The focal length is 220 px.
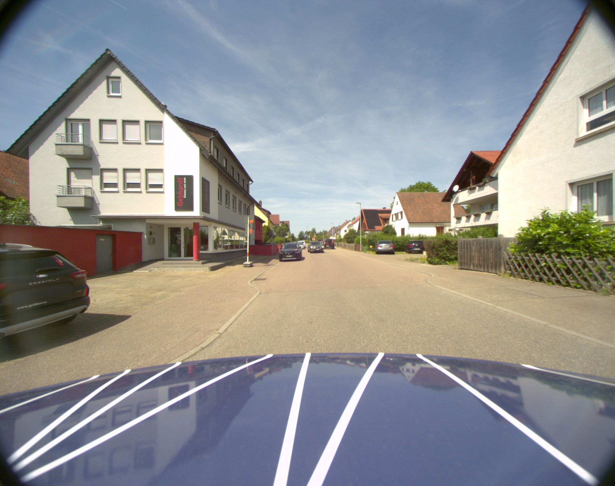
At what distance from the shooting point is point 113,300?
21.5 feet

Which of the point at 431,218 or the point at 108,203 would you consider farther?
the point at 431,218

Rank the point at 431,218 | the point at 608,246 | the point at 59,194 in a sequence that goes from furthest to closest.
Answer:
the point at 431,218 > the point at 59,194 > the point at 608,246

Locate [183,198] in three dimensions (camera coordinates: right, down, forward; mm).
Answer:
(-7126, -2678, 12262)

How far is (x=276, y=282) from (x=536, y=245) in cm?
901

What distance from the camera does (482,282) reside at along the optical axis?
771 cm

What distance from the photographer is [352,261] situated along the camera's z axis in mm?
17200

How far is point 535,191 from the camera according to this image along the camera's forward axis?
8.23 metres

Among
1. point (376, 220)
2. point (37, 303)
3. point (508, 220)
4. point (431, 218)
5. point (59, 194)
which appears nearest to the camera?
point (37, 303)

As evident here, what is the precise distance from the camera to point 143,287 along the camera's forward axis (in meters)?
8.25

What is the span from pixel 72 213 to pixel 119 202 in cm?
264

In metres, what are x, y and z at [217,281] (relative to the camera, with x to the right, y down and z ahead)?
(-3.99, 1.59, 9.46)

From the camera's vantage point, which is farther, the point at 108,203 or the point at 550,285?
the point at 108,203

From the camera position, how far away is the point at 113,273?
1088cm

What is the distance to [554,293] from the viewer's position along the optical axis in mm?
5852

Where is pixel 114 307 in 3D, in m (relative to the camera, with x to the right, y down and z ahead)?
(-5.37, 1.71, 5.99)

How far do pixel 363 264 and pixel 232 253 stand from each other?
11.1 metres

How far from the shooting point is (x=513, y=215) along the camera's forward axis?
9.13 metres

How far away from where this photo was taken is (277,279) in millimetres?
9849

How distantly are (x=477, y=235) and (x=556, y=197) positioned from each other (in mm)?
3763

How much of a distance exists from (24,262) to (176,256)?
11872 mm

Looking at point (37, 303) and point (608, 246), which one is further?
point (608, 246)

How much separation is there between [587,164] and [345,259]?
45.8ft
